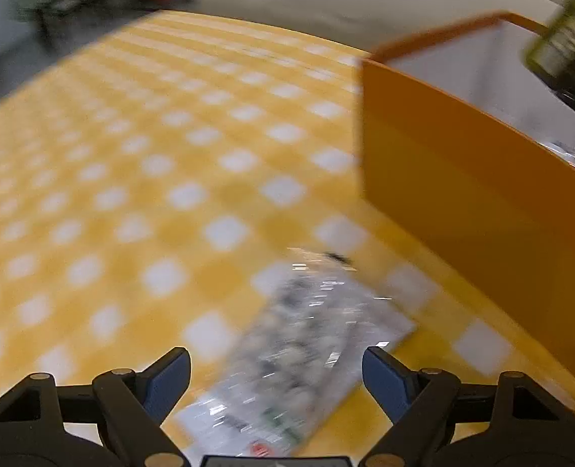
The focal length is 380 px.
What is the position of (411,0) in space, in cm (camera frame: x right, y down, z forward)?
(25.2, -48.0, 63.0)

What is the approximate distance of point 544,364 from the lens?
17.7cm

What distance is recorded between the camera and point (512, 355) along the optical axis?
186 millimetres

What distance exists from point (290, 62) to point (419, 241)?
0.323 metres

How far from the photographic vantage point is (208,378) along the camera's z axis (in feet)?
0.672

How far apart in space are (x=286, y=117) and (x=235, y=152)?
6.9cm

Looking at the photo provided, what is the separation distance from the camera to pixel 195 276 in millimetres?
255

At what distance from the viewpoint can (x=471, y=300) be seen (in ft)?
0.698

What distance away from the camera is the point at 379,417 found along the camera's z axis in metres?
0.178

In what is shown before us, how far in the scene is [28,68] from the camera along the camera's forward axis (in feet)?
8.267

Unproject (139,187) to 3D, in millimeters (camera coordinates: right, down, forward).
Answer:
(-137, -44, 330)

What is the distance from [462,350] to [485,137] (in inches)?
4.72

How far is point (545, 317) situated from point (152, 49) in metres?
0.700

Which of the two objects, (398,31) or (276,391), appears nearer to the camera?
(276,391)

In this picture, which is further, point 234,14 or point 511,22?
point 234,14

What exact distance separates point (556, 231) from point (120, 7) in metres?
3.857

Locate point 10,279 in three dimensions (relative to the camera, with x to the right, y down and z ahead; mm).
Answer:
(-262, 38, 284)

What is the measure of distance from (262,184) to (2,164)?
1.443 ft

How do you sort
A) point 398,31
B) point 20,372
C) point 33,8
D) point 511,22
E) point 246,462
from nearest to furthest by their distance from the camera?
point 246,462, point 20,372, point 511,22, point 398,31, point 33,8

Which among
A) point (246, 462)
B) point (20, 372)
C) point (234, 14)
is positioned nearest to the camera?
point (246, 462)

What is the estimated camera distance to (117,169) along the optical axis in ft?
1.175

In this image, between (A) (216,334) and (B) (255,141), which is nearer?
(A) (216,334)

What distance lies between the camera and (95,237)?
298 mm
